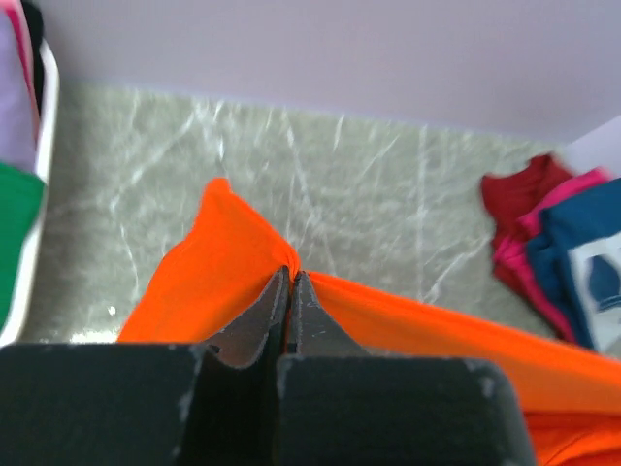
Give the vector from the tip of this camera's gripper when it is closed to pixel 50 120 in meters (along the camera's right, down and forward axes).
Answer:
(-0.229, -0.122, 0.192)

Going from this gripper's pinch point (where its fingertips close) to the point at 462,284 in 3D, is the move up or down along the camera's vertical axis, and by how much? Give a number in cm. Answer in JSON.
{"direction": "down", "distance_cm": 5.5}

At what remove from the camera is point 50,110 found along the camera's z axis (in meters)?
0.344

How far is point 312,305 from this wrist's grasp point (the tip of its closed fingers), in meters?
0.042

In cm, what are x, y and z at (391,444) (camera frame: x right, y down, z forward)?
(0.6, 1.6, 2.9)

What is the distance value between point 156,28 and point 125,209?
0.197m

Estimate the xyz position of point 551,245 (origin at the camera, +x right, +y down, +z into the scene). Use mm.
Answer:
(334, 13, 518)

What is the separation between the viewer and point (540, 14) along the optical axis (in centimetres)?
44.3

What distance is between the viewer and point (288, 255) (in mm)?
163

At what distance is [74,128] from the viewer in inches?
16.99

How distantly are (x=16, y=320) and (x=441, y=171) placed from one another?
566 mm

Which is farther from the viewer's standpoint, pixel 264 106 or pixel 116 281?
pixel 264 106

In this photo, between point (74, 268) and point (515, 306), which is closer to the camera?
point (74, 268)

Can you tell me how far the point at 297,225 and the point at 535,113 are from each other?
0.466m

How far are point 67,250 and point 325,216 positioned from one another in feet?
0.986

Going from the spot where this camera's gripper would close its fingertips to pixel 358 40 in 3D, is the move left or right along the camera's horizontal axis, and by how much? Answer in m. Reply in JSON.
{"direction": "right", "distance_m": 0.065}

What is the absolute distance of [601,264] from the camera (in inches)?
20.16

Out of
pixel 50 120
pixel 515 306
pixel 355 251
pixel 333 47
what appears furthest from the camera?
pixel 515 306

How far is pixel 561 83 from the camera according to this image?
0.569 metres

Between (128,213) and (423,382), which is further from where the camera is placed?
(128,213)

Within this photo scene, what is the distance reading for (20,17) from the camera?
1.058 ft

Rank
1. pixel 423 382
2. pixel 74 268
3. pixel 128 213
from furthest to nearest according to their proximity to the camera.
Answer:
pixel 128 213
pixel 74 268
pixel 423 382

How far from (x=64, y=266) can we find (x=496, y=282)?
22.50 inches

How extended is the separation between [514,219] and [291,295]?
553 mm

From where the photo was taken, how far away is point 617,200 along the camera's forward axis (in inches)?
20.97

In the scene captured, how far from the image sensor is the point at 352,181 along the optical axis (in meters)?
0.542

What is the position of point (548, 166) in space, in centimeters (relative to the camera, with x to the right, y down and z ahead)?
(41.5, -11.9, 65.2)
